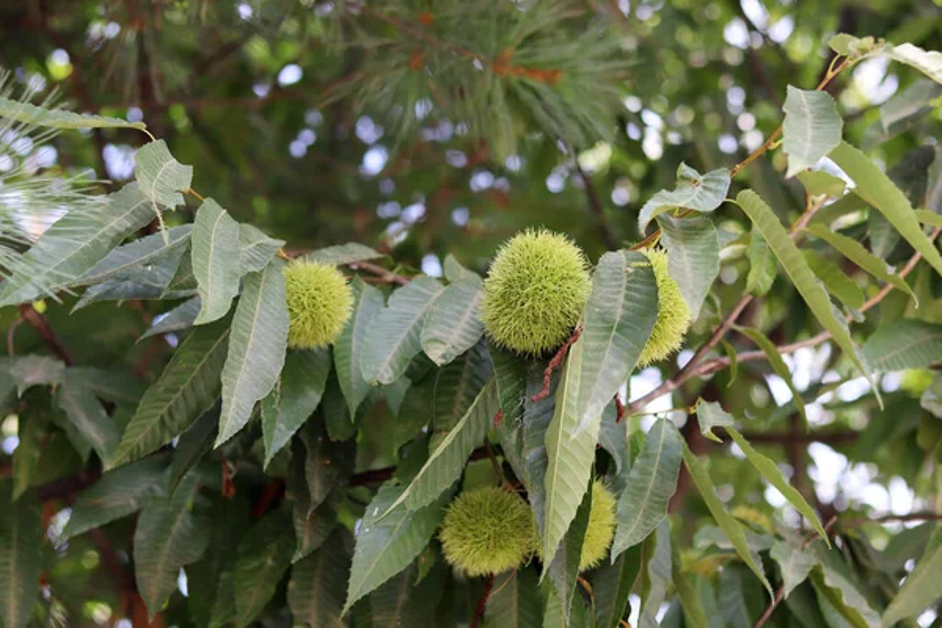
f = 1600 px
Q1. Which is closest to the camera between the spiky husk @ column 534, row 292 and point column 908, row 175?
A1. The spiky husk @ column 534, row 292.

Q2. Guess how far point column 515, row 387 is from the lens. Roughly is fine.
A2. It's 100 cm away.

Q3. In this picture, how far from the camera is the elongated leaf @ column 567, row 452? Roughly is fine.
A3. The elongated leaf @ column 567, row 452 sits about 93 cm away.

Q4. Let me check the distance from the thin twig @ column 556, row 365 to the spiky husk @ column 534, row 292. Roughly is fine.
A4. Straight line: 5 cm.

Q5. Could you estimate how far the thin twig @ column 556, row 365 is from the camera? Roughly is fine.
A5. Close to 101 cm.

Q6. depth from camera for point column 5, row 281
Roughly is fine.
A6. Around 95 cm.

Q7. Calculate the distance from point column 5, row 281 to the elongated leaf @ column 567, row 452. Roughly is fine.
A7. Around 35 cm.

